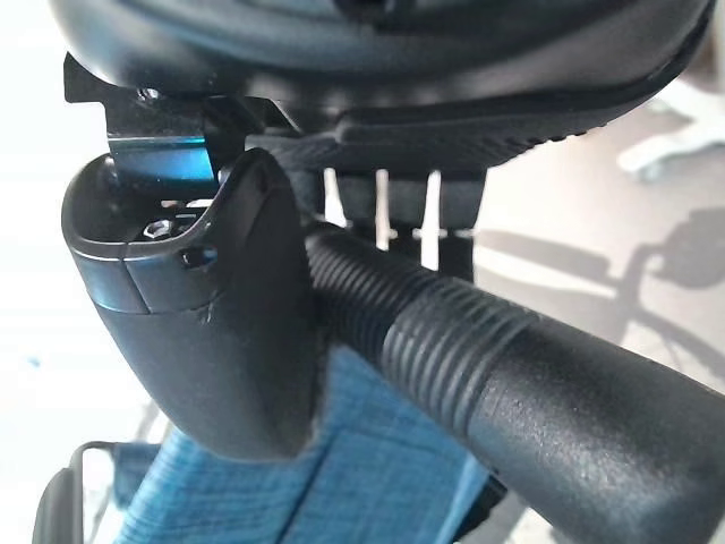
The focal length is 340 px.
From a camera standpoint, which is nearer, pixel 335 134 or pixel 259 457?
pixel 335 134

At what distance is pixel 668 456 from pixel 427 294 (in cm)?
5.2

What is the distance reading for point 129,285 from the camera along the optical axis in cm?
7.1

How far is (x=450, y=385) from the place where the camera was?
0.233ft

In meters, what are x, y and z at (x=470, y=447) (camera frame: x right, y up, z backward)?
(0.024, -0.036, -0.074)

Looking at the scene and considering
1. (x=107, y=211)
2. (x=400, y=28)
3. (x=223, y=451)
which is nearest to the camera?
(x=400, y=28)

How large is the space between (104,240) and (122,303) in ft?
0.078

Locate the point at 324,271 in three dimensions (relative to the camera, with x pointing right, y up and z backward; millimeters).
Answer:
(-10, 3, -90)

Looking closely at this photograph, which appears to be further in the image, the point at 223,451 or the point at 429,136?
the point at 223,451

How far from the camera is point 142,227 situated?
0.213 feet

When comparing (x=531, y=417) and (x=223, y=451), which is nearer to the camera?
(x=531, y=417)

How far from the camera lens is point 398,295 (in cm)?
8.5

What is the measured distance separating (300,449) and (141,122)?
0.300ft

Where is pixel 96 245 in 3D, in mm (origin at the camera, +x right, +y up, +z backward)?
(-55, 8, -70)

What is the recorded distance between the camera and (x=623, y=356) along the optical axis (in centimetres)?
6.0

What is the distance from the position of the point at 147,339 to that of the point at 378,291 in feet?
0.174

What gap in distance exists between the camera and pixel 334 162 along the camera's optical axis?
8.5cm

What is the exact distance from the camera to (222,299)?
0.201 feet

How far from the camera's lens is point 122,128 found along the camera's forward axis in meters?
0.061

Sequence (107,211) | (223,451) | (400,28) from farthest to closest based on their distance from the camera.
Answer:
(223,451), (107,211), (400,28)

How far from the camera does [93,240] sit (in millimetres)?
59

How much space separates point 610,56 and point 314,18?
0.040 metres

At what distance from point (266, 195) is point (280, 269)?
0.050 feet
